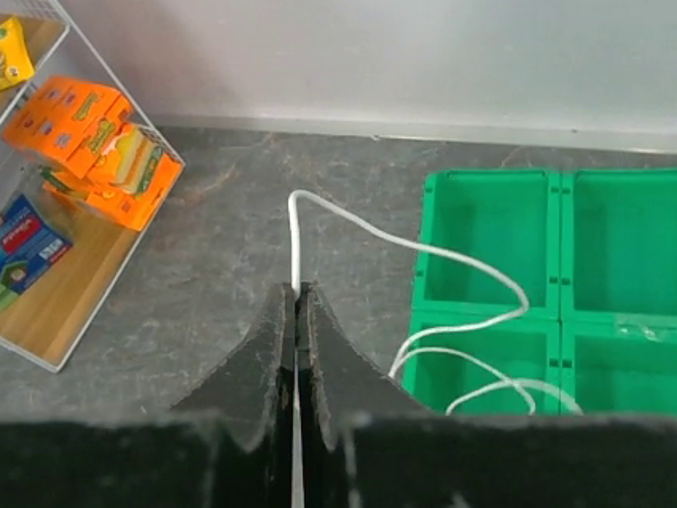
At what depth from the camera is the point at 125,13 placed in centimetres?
71.1

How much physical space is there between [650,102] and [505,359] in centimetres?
30.2

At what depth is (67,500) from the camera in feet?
0.102

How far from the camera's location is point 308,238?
27.71 inches

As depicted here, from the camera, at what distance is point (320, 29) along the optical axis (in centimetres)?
65.6

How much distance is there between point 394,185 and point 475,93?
134 mm

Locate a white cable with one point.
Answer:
(438, 252)

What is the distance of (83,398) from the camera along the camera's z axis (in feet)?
2.229

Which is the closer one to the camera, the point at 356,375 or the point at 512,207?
the point at 356,375

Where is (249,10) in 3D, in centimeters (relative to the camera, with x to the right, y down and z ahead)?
(-9.7, -26.4, 65.8)

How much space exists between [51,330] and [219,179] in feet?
0.885

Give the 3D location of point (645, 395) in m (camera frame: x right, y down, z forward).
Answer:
(0.257, 0.118, 0.539)

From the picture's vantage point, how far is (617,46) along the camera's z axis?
582 millimetres

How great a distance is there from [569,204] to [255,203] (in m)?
0.358

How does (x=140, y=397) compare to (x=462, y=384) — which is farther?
(x=140, y=397)

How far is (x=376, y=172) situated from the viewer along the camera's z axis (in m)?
0.722

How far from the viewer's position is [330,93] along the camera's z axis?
74.7 cm

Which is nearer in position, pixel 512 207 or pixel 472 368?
pixel 472 368
